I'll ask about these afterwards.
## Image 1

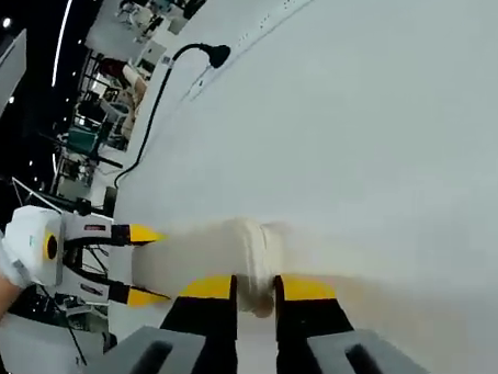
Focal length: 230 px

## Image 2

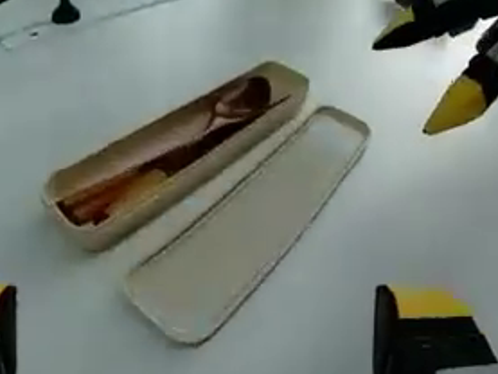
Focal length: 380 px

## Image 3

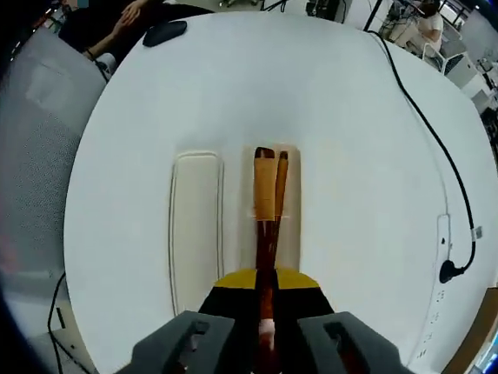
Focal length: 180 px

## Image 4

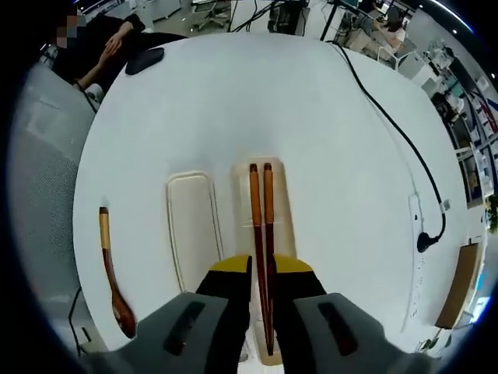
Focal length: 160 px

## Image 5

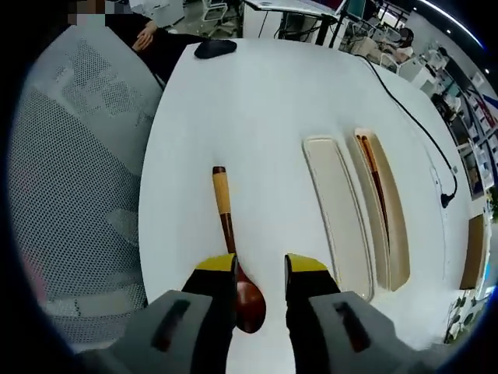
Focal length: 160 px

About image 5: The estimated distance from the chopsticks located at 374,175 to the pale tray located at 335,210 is 3 inches.
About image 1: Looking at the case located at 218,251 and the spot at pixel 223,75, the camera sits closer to the case located at 218,251.
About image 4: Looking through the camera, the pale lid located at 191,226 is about 6 inches away.
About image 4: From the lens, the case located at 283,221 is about 6 inches away.
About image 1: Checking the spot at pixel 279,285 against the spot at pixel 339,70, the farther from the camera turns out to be the spot at pixel 339,70.
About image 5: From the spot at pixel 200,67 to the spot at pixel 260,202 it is 12 inches.
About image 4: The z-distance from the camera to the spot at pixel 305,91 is 9 inches.
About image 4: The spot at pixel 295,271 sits 3 inches from the camera.
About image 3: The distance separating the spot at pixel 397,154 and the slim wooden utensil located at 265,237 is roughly 8 inches.
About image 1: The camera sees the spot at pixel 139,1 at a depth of 102 inches.
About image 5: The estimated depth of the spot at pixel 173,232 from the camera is 6 inches.
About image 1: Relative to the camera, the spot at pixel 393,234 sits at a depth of 4 inches.
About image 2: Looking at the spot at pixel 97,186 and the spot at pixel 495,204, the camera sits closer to the spot at pixel 97,186.
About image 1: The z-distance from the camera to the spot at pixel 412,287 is 3 inches.
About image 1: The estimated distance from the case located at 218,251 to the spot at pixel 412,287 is 5 inches.
